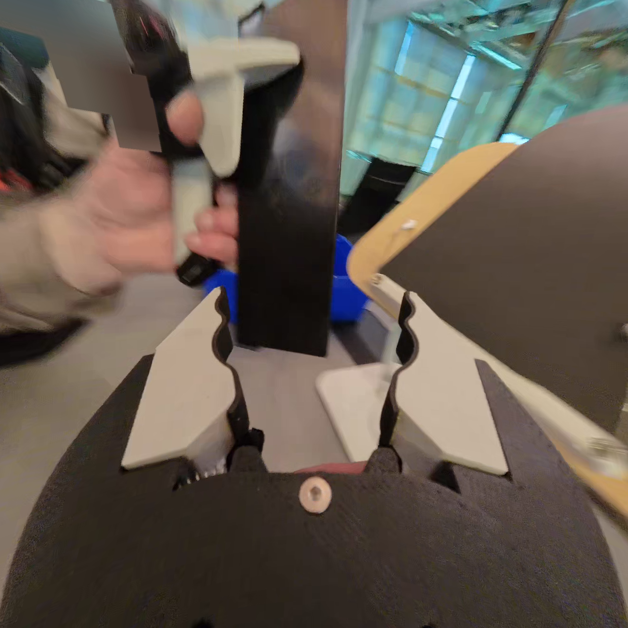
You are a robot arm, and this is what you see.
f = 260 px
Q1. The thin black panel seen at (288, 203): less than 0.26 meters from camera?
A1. yes

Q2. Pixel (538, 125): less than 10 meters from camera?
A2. yes

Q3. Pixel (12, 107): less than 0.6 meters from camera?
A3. no

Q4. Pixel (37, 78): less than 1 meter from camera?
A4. no

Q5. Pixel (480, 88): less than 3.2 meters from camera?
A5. no

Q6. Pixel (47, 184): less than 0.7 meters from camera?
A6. no

